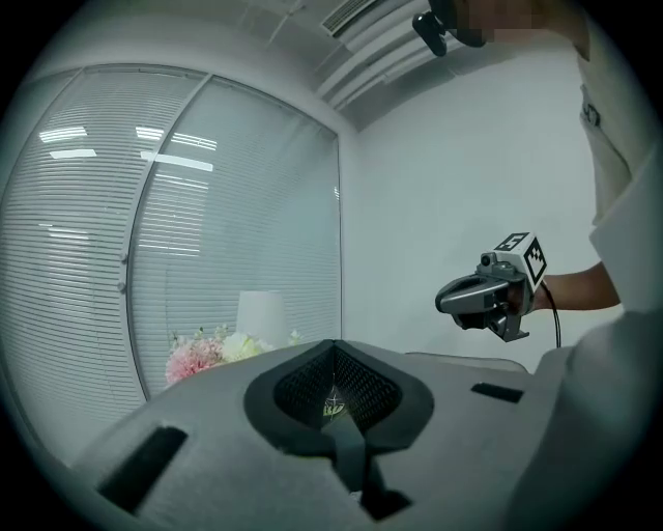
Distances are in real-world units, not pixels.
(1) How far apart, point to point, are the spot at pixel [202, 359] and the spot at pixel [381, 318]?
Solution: Somewhere around 109.7 cm.
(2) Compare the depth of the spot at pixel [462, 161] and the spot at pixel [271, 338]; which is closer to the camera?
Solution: The spot at pixel [271, 338].
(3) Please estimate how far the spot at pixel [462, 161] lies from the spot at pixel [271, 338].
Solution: Around 135.2 cm, point to point.
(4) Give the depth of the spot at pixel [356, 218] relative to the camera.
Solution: 118.4 cm or so.
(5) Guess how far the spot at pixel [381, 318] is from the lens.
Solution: 106.6 cm or so.
